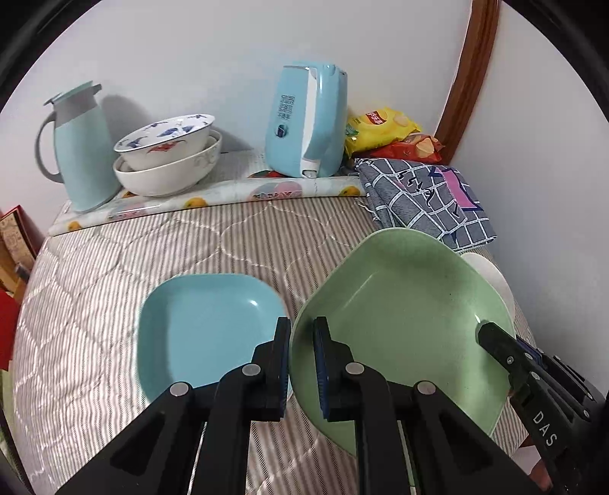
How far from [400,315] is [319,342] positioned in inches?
2.91

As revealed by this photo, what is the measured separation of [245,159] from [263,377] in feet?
1.48

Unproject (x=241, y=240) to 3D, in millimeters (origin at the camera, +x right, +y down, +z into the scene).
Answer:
(-79, -32, 304)

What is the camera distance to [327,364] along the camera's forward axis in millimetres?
81

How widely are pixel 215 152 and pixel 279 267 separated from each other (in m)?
0.21

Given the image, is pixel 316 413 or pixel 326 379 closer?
pixel 326 379

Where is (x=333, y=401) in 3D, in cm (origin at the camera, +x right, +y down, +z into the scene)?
(1.1, 4.5, 6.8)

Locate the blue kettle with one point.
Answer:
(308, 122)

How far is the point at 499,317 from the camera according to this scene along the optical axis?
0.400ft

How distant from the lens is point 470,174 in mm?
489

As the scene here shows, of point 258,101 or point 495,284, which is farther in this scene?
point 258,101

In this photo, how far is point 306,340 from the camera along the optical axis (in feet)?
0.39

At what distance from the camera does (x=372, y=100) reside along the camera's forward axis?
430 millimetres

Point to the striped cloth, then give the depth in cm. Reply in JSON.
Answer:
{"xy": [114, 305], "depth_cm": 22.1}

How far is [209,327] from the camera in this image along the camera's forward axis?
0.713 feet

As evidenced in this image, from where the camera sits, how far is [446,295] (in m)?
0.15

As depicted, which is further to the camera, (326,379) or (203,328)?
(203,328)

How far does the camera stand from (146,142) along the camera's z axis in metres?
0.33

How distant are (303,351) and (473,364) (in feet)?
0.42
